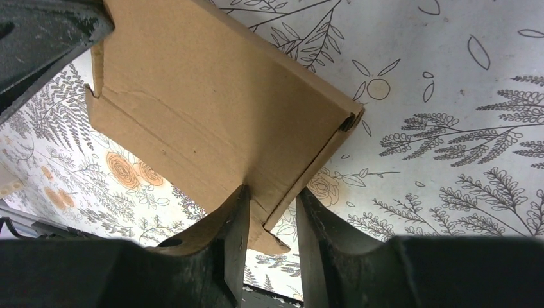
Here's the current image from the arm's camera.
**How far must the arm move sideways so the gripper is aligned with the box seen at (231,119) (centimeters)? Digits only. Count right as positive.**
-2

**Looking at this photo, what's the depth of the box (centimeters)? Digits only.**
13

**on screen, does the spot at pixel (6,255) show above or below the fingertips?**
below

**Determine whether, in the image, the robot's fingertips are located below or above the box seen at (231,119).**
below

